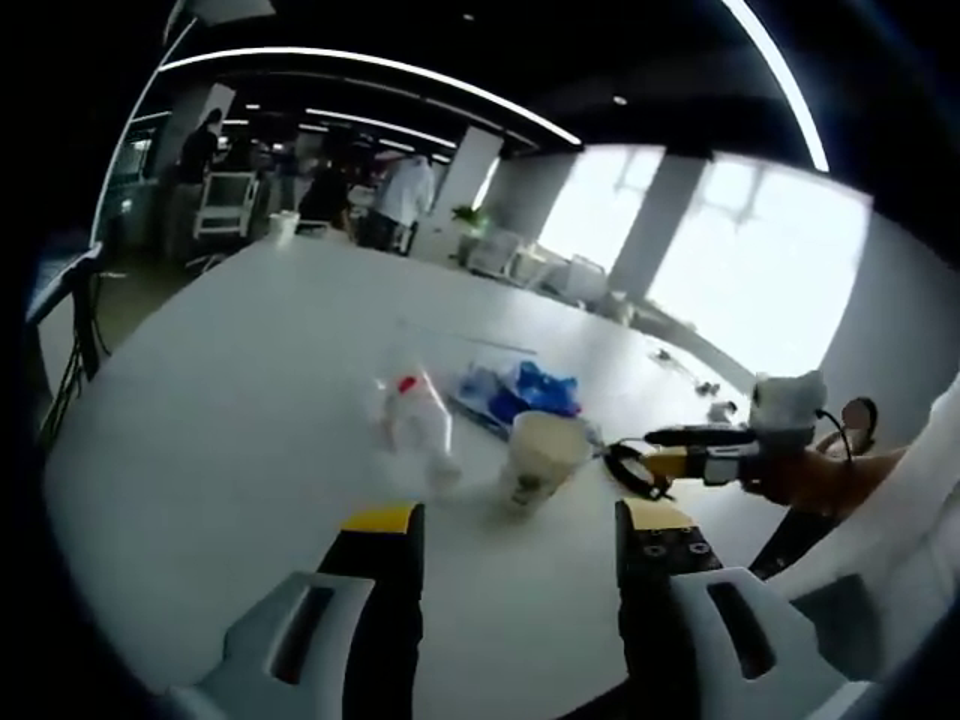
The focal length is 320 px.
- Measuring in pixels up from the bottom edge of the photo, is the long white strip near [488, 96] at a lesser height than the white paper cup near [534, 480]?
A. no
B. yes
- A
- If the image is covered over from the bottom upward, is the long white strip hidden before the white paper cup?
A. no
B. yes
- A
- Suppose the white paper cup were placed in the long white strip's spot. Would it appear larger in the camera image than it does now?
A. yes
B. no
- B
